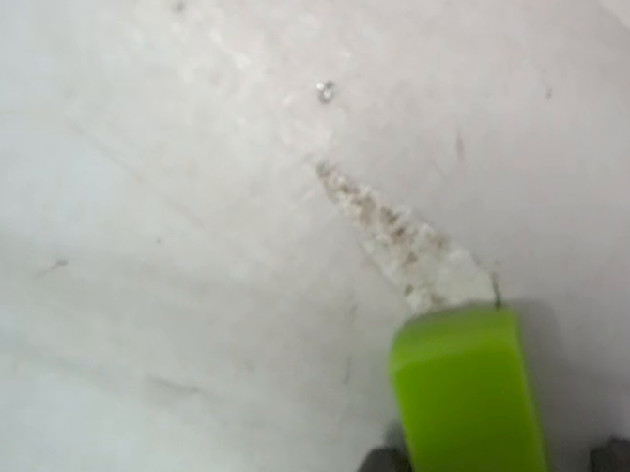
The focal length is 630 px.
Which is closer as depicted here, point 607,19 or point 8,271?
point 607,19

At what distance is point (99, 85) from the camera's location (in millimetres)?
93

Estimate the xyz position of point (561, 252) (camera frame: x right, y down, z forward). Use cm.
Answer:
(3.4, 0.3, 8.4)

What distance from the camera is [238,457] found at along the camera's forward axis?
0.113 meters

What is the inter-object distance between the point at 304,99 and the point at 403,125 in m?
0.013

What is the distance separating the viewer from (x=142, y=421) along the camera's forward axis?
11.5 cm

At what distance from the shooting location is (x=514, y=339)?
0.081 metres

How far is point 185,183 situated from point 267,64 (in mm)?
20

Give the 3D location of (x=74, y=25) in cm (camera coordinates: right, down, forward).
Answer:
(-3.0, -2.6, 9.1)

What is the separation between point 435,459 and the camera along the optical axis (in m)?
0.090

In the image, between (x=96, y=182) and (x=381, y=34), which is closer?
(x=381, y=34)

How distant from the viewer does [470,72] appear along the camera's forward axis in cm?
7.7

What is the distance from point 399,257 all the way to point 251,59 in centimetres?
3.2

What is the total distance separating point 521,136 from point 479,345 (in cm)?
2.6

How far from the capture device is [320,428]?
0.349 ft

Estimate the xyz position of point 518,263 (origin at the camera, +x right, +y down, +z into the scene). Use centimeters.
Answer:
(2.8, 0.4, 8.6)

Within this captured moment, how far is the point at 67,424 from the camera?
4.67 inches

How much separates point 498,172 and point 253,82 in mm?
34

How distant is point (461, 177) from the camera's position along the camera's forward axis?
8.4cm
